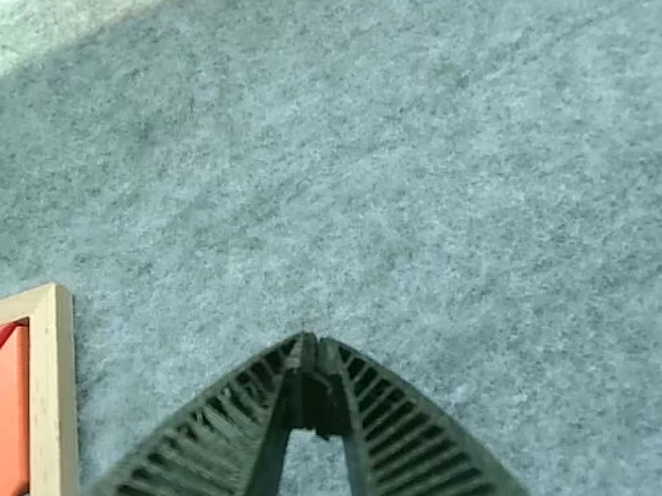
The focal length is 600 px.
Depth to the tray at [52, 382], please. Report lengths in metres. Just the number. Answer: 0.18
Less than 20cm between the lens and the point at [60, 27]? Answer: No
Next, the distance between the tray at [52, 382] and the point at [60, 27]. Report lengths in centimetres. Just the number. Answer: 16
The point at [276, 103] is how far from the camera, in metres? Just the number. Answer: 0.21
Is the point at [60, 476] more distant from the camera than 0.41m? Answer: No
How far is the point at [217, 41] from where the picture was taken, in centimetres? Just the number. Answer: 23
